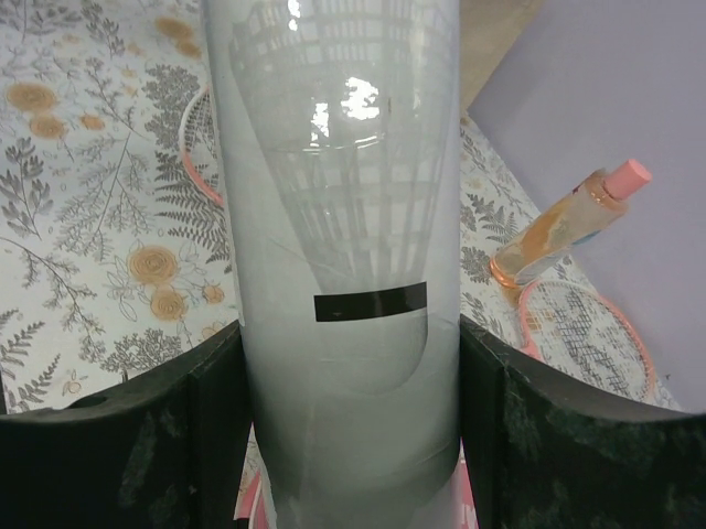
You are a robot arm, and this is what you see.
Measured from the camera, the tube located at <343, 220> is 0.089 meters away.
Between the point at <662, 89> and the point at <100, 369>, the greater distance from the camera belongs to the point at <662, 89>.
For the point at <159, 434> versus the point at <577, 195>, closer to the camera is the point at <159, 434>.
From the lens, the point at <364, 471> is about 0.102 meters away.
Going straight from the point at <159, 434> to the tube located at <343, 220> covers 0.051 meters.
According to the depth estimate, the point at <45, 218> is 0.357 meters from the camera.
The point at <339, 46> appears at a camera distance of 0.082 meters.
